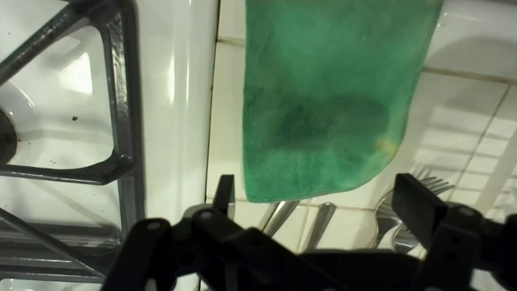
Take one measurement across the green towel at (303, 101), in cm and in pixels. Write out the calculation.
Real size ≈ 10.7 cm
Opposite edges: (243, 101), (410, 101)
Size in the image = 410 - 243 = 167 px
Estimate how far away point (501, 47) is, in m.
0.18
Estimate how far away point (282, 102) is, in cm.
18.2
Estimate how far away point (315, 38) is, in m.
0.17
